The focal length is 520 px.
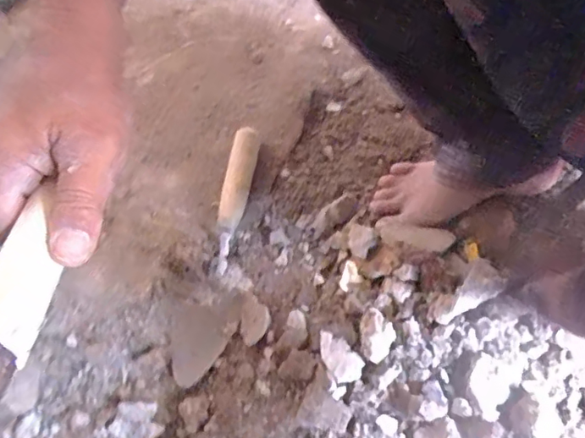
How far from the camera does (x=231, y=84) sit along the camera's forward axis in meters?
0.720

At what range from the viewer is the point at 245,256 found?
0.632m

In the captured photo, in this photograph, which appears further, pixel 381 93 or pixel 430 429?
pixel 381 93

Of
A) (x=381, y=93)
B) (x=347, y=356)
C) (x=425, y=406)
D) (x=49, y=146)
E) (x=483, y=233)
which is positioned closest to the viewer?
(x=49, y=146)

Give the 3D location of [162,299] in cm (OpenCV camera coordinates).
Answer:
(-14.7, 9.1, 59.2)

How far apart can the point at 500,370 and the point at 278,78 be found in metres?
0.462

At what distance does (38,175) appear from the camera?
0.870 ft

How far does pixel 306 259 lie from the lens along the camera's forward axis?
2.028 ft

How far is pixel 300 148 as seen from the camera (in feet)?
2.220

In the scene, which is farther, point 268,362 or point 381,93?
point 381,93

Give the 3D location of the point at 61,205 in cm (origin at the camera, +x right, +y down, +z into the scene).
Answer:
(-10.9, -0.7, 25.0)

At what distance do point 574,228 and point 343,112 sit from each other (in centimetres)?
32.6

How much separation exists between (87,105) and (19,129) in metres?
0.033

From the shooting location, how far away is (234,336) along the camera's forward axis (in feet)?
1.879

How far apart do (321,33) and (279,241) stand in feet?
1.083

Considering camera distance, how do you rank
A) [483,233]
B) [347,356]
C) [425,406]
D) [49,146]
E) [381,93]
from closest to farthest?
[49,146] < [425,406] < [347,356] < [483,233] < [381,93]

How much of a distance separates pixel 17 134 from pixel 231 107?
45.9 cm

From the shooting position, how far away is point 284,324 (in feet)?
1.921

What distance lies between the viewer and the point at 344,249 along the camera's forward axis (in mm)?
615

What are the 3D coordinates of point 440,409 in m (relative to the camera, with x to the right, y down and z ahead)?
(0.141, 0.182, 0.489)

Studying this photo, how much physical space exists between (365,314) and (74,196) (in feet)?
1.213

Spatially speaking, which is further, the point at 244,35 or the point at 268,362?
the point at 244,35

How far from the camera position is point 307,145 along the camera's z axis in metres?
0.681
